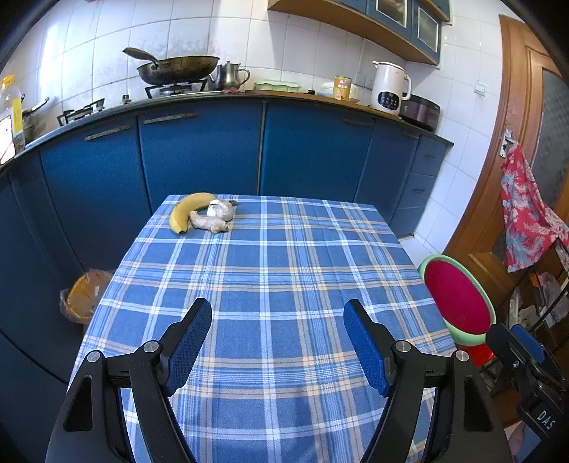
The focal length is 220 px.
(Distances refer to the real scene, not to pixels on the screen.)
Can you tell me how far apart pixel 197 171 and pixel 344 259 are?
511 millimetres

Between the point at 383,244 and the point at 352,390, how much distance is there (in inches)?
12.30

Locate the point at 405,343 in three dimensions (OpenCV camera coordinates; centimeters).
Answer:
(5.2, 4.1, 7.2)

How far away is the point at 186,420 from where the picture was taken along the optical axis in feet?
0.510

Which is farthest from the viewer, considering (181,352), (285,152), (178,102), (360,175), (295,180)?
(360,175)

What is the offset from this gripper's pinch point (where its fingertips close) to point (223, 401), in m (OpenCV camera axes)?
(-0.059, 0.133, 0.052)

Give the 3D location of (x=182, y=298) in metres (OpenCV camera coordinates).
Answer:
(-0.137, 0.078, 0.283)

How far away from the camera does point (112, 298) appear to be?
0.254m

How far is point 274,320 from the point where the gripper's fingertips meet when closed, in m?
0.159

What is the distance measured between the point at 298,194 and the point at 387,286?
0.577m

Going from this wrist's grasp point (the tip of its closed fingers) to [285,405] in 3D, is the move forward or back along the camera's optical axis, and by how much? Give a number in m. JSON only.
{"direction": "forward", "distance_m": 0.056}

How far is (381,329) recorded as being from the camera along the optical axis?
0.085 meters

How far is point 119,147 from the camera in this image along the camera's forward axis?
0.463m

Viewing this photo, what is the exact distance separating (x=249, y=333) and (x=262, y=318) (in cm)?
2.8

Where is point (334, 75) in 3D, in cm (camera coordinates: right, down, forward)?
(32.8, -100.4, 100.6)

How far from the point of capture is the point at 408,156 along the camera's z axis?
3.073 ft

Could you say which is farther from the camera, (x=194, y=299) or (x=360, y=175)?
(x=360, y=175)

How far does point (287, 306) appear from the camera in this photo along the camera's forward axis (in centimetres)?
29.4

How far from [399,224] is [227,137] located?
120.1 cm

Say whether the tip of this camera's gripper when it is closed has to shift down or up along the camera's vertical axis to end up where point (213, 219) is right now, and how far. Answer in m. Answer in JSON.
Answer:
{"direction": "up", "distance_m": 0.079}

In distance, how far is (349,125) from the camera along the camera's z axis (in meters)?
0.718

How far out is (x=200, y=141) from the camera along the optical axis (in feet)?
1.876

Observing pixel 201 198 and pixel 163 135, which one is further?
pixel 163 135

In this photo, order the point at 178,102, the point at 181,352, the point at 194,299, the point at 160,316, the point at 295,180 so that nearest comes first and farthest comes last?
the point at 181,352 < the point at 160,316 < the point at 194,299 < the point at 178,102 < the point at 295,180

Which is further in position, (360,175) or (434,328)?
(360,175)

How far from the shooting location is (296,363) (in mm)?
229

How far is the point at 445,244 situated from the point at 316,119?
126.0cm
